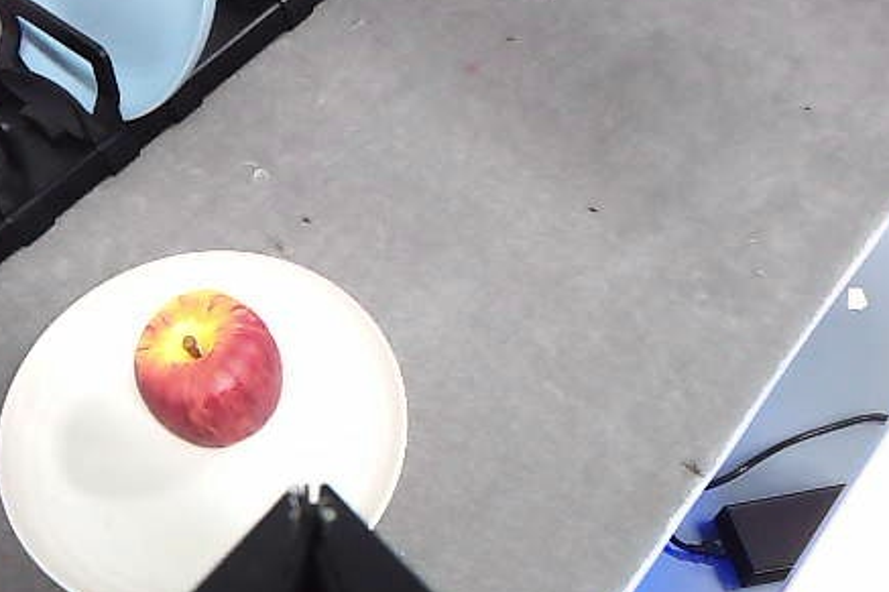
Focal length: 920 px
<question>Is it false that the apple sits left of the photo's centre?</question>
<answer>no</answer>
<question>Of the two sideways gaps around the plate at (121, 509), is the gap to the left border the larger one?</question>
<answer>no</answer>
